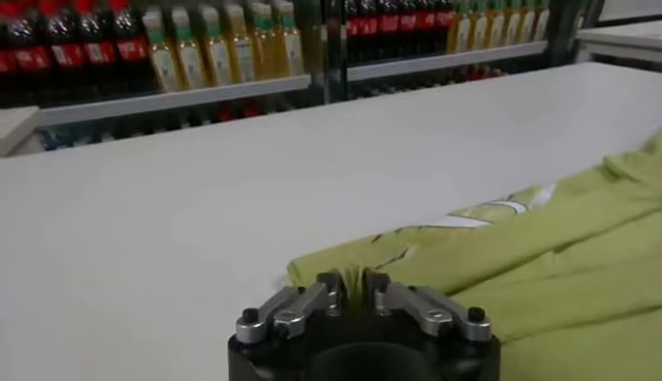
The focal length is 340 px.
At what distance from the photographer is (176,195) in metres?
0.366

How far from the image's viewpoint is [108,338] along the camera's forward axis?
0.220 meters

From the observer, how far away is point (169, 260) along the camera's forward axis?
0.281m

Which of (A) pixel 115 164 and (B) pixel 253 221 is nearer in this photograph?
(B) pixel 253 221

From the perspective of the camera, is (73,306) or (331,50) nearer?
(73,306)

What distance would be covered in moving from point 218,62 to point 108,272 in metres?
0.818

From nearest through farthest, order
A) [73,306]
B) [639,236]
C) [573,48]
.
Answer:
[73,306] → [639,236] → [573,48]

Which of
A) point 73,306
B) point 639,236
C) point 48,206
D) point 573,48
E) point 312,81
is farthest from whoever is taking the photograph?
point 573,48

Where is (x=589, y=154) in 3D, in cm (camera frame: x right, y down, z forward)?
(31.7, -4.8, 41.8)

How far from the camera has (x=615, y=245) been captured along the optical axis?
27.7 cm

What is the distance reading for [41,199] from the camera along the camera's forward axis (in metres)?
0.367

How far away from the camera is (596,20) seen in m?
2.204

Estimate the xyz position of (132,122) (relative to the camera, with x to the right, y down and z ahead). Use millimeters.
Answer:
(-660, -232, 1106)

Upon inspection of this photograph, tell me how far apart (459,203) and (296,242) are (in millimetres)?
168

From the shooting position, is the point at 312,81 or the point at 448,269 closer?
the point at 448,269

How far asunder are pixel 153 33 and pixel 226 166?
2.223 feet

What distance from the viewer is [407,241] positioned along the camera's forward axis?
28.2cm

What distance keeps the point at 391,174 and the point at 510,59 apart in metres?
1.436

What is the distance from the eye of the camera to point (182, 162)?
431 mm

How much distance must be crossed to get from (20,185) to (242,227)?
0.294m

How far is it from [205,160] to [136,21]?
66.3 cm

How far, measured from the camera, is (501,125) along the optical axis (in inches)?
19.65

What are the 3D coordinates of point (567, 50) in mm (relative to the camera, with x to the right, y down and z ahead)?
(878, -538, 1264)
